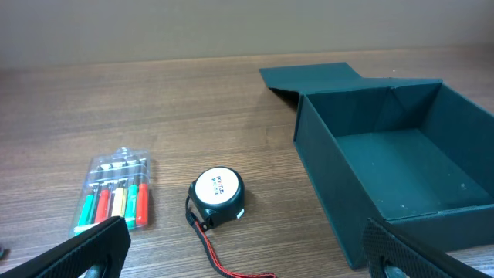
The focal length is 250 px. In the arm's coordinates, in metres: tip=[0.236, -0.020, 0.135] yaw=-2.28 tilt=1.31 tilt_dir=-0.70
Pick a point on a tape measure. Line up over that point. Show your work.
Tape measure: at (218, 196)
Where the gripper would land: below the picture
Error right in the picture ≈ -0.027 m
Error up in the picture ≈ 0.099 m
Picture right, in the arm's axes = (cos(yaw), sin(yaw)) = (cos(-2.28), sin(-2.28)) = (-0.651, -0.759)
Picture up, in the arm's axes = (-sin(yaw), cos(yaw)) = (0.759, -0.651)
Move = error right * picture right + error up * picture up = -0.027 * (-0.651, -0.759) + 0.099 * (0.759, -0.651) = (0.093, -0.044) m
Target = tip + move = (0.236, -0.020) + (0.093, -0.044) = (0.329, -0.064) m
Length of the move = sqrt(0.093^2 + (-0.044)^2) = 0.103 m
Lined up to begin with (within 0.02 m)? 0.103 >= 0.02, so no
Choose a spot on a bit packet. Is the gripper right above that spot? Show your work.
Bit packet: at (116, 192)
Where the gripper would land: below the picture
Error right in the picture ≈ -0.144 m
Error up in the picture ≈ 0.119 m
Picture right, in the arm's axes = (cos(yaw), sin(yaw)) = (cos(-2.28), sin(-2.28)) = (-0.651, -0.759)
Picture up, in the arm's axes = (-sin(yaw), cos(yaw)) = (0.759, -0.651)
Move = error right * picture right + error up * picture up = -0.144 * (-0.651, -0.759) + 0.119 * (0.759, -0.651) = (0.184, 0.032) m
Target = tip + move = (0.236, -0.020) + (0.184, 0.032) = (0.420, 0.012) m
Length of the move = sqrt(0.184^2 + 0.032^2) = 0.187 m
Lined up (within 0.02 m)? 0.187 >= 0.02, so no
